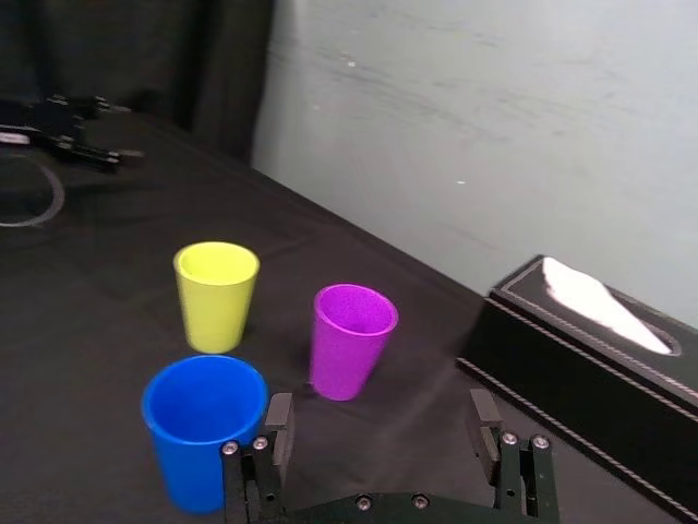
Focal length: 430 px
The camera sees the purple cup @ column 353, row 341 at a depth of 0.313 m.
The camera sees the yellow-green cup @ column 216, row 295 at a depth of 0.331 m.
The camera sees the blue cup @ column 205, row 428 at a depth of 0.290 m.
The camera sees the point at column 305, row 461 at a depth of 0.307 m.
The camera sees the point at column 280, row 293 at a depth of 0.472 m.
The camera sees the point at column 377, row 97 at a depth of 0.871 m.
